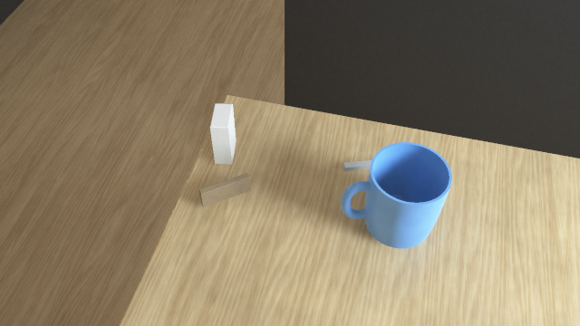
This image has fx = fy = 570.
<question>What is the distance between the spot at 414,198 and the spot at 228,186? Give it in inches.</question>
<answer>8 inches</answer>
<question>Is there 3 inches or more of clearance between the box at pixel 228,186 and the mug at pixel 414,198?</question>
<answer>yes</answer>
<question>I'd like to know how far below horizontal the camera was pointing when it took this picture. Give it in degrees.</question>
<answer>50 deg</answer>
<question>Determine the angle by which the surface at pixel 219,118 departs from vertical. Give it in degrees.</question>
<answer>90 deg</answer>
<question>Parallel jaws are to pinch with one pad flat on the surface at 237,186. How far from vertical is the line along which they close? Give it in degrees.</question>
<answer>89 deg</answer>
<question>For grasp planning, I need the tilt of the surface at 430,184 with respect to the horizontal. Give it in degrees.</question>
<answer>88 deg</answer>
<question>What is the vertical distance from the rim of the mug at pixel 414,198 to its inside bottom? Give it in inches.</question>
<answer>3 inches</answer>
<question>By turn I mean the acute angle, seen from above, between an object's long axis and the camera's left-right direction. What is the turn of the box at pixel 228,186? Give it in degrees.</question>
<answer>25 deg</answer>
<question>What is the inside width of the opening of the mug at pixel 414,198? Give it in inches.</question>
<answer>3 inches</answer>
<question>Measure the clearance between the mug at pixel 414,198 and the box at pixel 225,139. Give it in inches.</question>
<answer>6 inches</answer>
